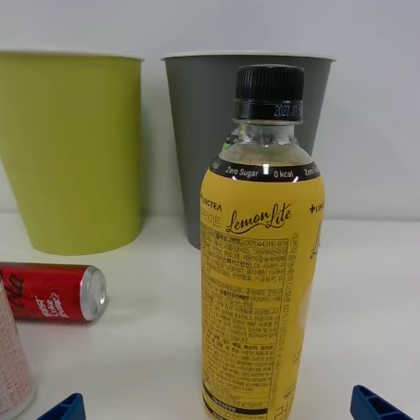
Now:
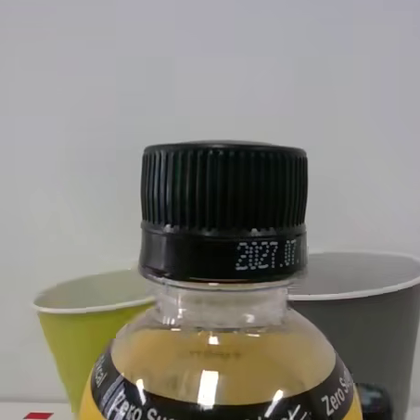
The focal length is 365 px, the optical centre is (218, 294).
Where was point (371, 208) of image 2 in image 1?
[293, 16]
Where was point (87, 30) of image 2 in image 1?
out of view
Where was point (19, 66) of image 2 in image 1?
out of view
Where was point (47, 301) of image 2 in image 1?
out of view
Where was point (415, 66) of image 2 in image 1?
out of view
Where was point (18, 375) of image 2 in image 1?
out of view
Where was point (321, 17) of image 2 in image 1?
out of view
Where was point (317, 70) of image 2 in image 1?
out of view
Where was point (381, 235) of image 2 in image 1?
[298, 47]
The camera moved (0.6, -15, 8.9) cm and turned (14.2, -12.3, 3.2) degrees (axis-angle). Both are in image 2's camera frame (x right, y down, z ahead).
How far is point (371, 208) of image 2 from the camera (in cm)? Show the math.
Same point in image 1: (293, 16)
Lens distortion: too large to triangulate
Depth ~ 44.2 cm
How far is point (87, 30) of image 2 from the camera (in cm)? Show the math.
Same point in image 1: out of view, so can't triangulate
Depth ~ 42.9 cm
